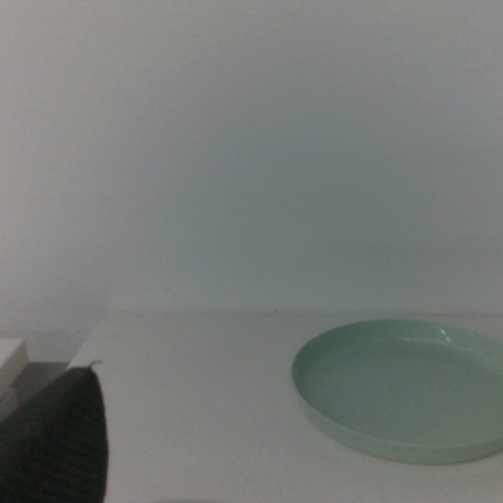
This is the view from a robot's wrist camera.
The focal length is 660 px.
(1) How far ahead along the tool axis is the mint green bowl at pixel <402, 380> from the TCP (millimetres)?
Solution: 358 millimetres.
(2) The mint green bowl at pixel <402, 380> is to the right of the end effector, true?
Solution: Yes.
